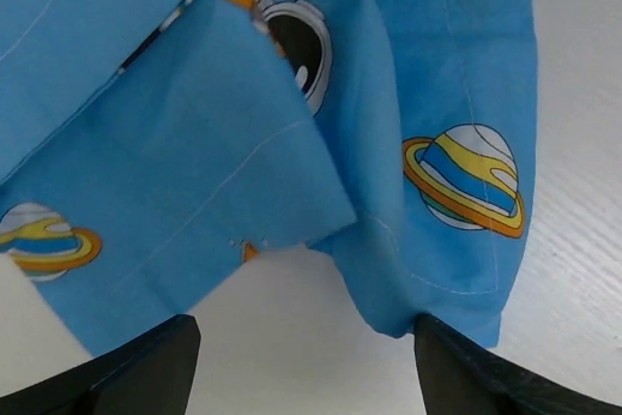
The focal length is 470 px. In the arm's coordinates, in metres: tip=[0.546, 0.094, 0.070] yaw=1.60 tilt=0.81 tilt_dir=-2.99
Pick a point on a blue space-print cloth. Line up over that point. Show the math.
Blue space-print cloth: pixel (95, 140)
Where the gripper would land: (321, 302)
Gap right in the picture: about -0.090 m
Gap up in the picture: about 0.067 m
Picture right, in the arm's axes = (cos(yaw), sin(yaw)) = (cos(1.60), sin(1.60)) = (-0.029, 1.000)
Picture up, in the arm's axes = (-sin(yaw), cos(yaw)) = (-1.000, -0.029)
Move = gap right * picture right + gap up * picture up = -0.090 * (-0.029, 1.000) + 0.067 * (-1.000, -0.029) = (-0.064, -0.092) m
Target = tip + move = (0.546, 0.094) + (-0.064, -0.092) = (0.482, 0.002) m
Length of the move = sqrt((-0.064)^2 + (-0.092)^2) = 0.112 m
Lined up to begin with (within 0.02 m)? 0.112 >= 0.02, so no
